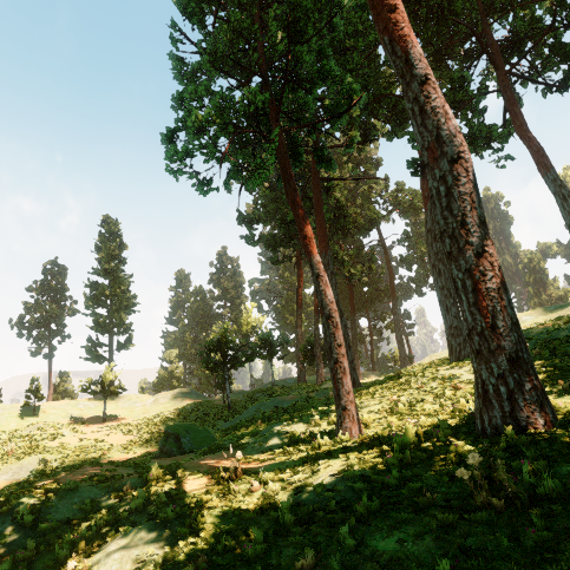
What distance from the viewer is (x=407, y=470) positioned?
786 centimetres

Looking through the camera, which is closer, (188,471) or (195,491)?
(195,491)

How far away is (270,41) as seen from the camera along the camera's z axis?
54.1 feet

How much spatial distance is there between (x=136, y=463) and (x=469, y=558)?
44.9ft

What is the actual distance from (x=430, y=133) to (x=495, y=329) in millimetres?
5242

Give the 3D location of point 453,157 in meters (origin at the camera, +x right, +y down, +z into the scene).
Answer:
(4.17, -3.18, 10.02)

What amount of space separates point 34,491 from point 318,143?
26.4 m

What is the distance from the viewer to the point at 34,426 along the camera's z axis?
29589 mm

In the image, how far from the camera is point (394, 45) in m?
11.2

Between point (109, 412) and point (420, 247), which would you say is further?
point (420, 247)

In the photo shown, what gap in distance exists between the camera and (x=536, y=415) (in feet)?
26.7

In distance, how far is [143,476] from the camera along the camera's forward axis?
1115 centimetres

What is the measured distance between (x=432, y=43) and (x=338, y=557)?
26615 millimetres

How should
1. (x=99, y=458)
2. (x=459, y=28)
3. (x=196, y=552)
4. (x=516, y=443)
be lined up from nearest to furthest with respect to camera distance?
(x=196, y=552) < (x=516, y=443) < (x=99, y=458) < (x=459, y=28)

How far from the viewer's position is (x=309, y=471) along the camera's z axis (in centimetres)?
949

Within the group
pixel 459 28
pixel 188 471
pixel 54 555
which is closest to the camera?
pixel 54 555

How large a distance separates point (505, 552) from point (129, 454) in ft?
74.4

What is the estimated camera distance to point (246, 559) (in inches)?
262

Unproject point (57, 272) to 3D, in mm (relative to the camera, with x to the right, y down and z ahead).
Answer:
(-35504, -1938, 55620)

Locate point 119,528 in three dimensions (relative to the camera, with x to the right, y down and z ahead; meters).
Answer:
(-3.82, 5.60, 8.20)

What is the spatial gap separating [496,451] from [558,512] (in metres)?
1.99

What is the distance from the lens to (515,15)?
23917mm

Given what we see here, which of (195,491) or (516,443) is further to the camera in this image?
(195,491)
